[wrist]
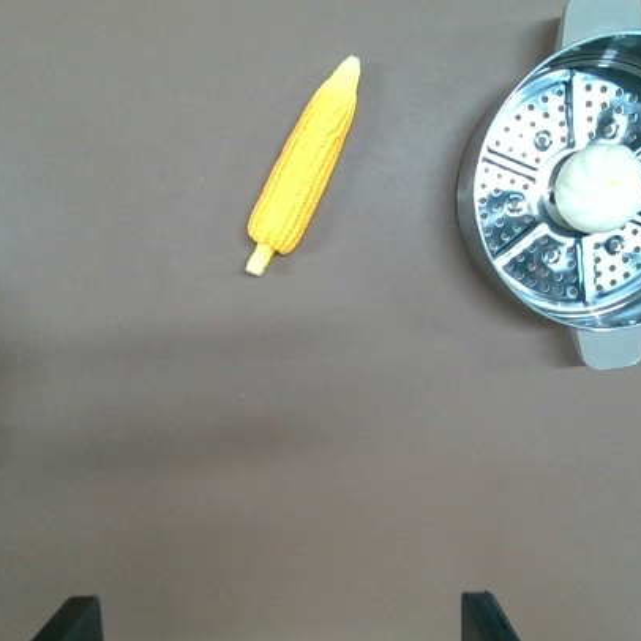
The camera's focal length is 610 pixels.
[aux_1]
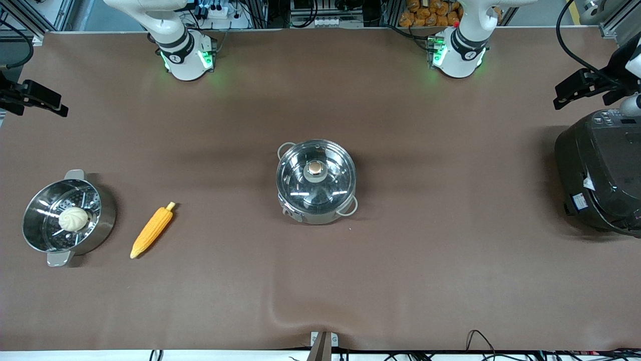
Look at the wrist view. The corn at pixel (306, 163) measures 5 centimeters across.
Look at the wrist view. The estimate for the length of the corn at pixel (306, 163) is 21 centimeters.
